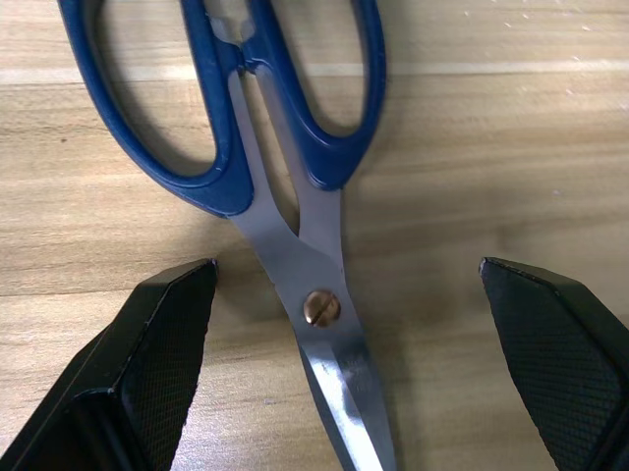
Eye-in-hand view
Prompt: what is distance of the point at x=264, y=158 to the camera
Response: 4.4 in

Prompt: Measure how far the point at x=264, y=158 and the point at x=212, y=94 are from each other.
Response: 0.9 in

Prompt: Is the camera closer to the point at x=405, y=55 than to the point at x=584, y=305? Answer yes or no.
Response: no

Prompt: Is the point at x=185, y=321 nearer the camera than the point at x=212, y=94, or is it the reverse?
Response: the point at x=185, y=321

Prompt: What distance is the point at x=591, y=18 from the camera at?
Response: 5.3 in

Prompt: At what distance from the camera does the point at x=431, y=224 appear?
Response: 4.6 in

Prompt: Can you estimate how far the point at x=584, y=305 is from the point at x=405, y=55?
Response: 3.6 in

